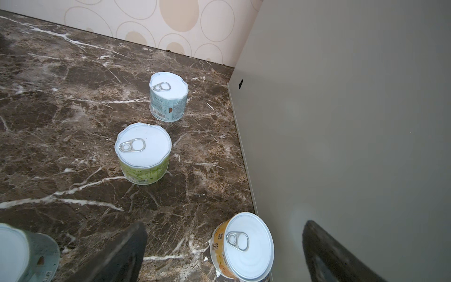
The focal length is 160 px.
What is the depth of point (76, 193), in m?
0.226
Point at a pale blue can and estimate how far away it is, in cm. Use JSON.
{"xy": [168, 97], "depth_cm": 29.8}
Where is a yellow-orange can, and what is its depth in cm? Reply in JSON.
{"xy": [241, 246], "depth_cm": 21.0}
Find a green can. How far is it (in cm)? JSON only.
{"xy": [143, 152], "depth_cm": 22.8}
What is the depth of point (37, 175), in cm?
22.1
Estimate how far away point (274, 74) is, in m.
0.279
